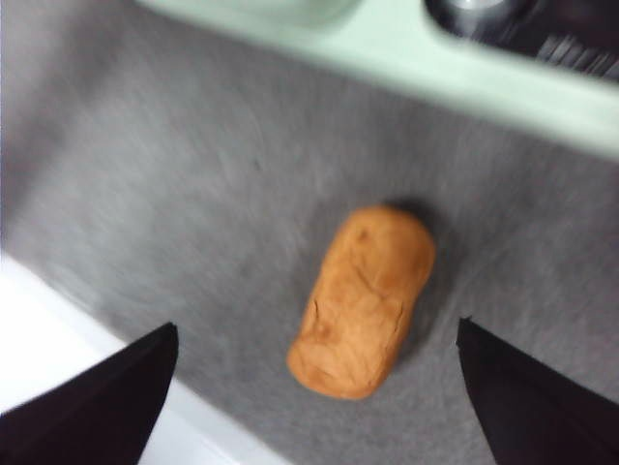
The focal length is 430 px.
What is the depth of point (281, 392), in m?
0.247
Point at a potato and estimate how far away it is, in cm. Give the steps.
Pixel: (363, 301)
Endpoints: (326, 395), (399, 209)
Apparent span = √((399 − 326)² + (395 − 209)²) = 200 px
Real span ≈ 9.1 cm
Distance = focal length × real span ÷ apparent span = 430 × 9.1 ÷ 200 = 19.6 cm
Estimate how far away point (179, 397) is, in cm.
27.3
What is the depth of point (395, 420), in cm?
22.4
